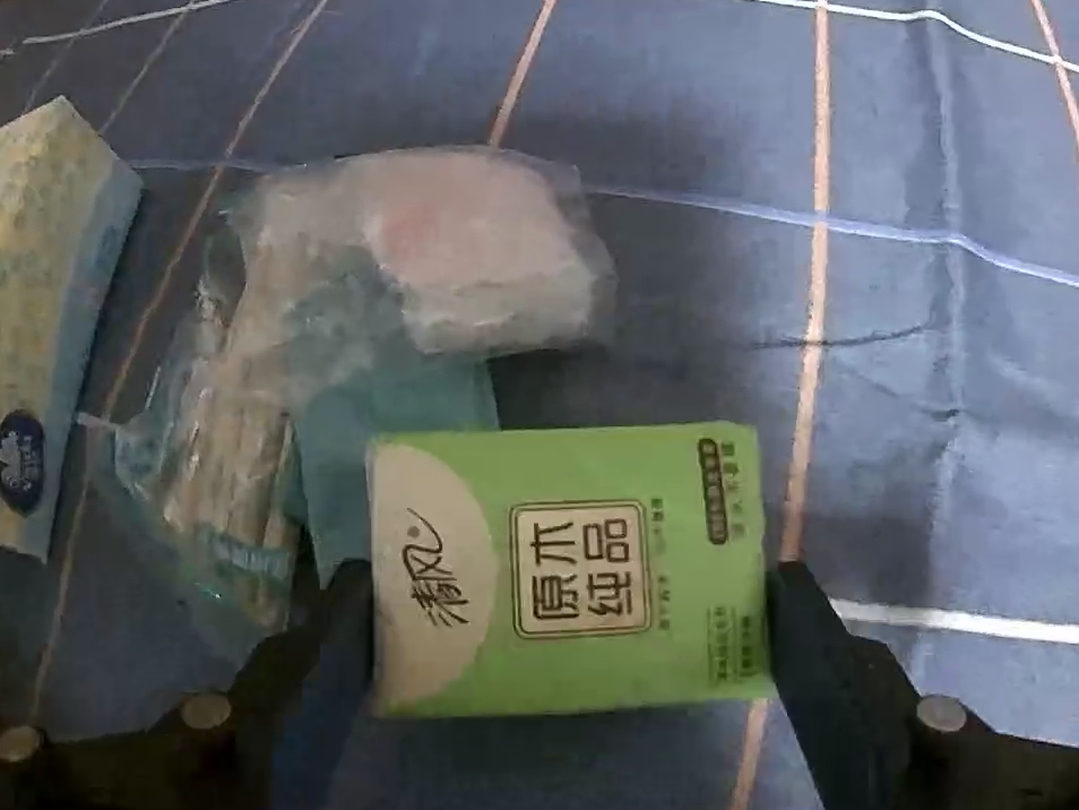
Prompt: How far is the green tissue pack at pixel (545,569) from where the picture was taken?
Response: 0.108 meters.

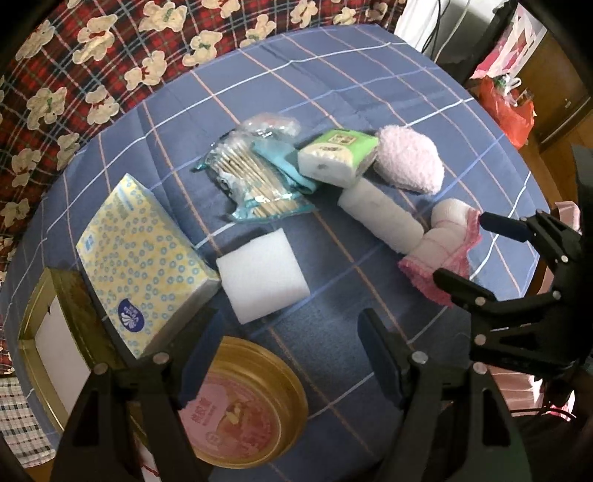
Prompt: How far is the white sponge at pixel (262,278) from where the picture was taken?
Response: 0.163 meters.

